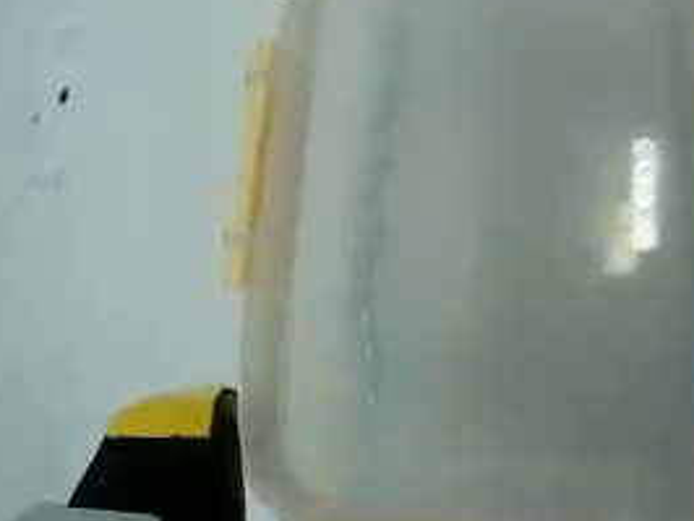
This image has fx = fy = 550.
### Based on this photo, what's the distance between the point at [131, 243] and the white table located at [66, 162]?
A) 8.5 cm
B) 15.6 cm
A

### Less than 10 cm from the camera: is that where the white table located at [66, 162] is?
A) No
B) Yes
A

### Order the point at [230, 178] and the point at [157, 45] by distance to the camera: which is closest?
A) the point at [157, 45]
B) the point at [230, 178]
B

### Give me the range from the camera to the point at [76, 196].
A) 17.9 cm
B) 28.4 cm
B

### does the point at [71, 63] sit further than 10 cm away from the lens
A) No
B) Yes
B

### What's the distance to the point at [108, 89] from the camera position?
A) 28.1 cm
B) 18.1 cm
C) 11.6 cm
A

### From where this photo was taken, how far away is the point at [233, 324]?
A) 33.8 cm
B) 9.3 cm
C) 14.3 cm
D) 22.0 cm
D

